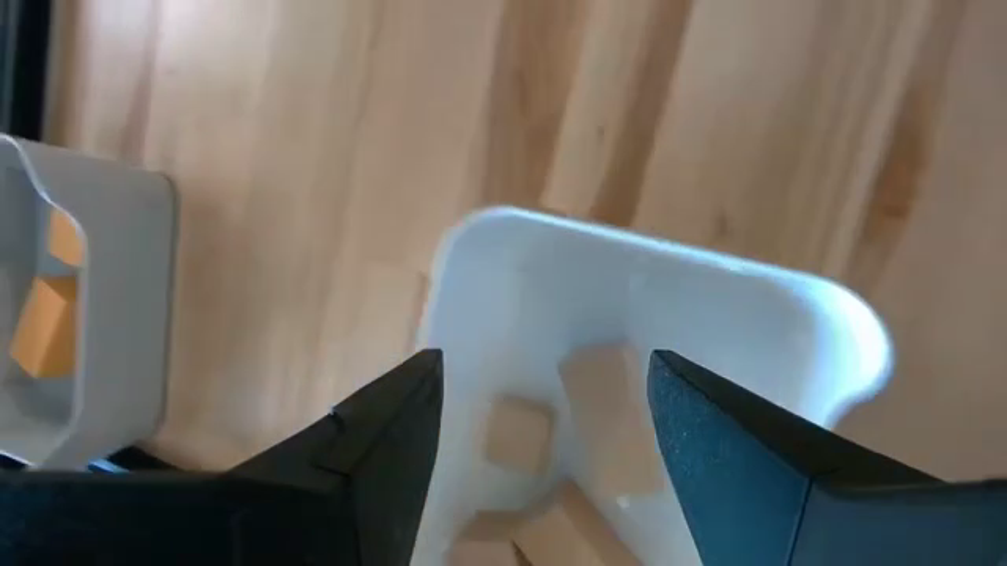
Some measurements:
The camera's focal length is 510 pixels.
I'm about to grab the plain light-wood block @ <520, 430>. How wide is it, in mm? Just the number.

33

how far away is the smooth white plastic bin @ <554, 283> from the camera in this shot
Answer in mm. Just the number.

250

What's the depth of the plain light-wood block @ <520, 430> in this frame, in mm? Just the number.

261

